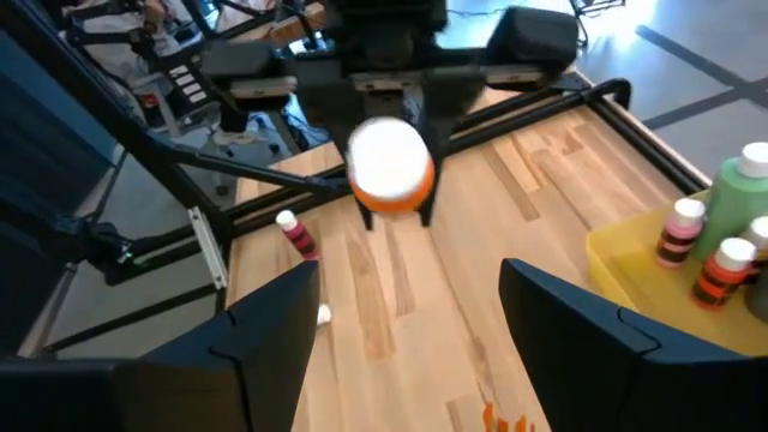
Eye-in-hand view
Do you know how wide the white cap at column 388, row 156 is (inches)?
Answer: 1.1 inches
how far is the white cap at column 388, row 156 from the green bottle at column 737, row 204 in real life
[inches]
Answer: 17.6 inches
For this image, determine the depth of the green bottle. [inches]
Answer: 15.5 inches
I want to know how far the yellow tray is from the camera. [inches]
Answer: 18.7 inches
